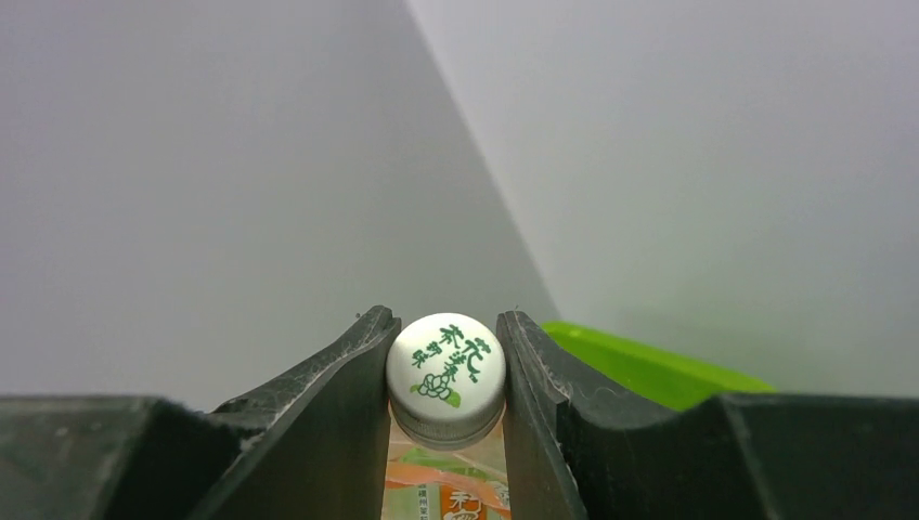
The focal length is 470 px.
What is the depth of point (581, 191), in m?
0.586
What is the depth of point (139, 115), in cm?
46.3
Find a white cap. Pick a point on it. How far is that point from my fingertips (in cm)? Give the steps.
Where the fingertips would meet: at (446, 317), depth ≈ 14.9 cm
White cap: at (444, 362), depth ≈ 11.1 cm
Forward = object depth - fingertip depth = 11.1 - 14.9 = -3.8 cm
Right of the fingertips ≈ 0.0 cm
Down from the fingertips ≈ 0.6 cm
Distance = sqrt(forward^2 + right^2 + down^2) = sqrt((-3.8)^2 + 0.0^2 + 0.6^2) = 3.8 cm
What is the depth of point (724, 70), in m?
0.382
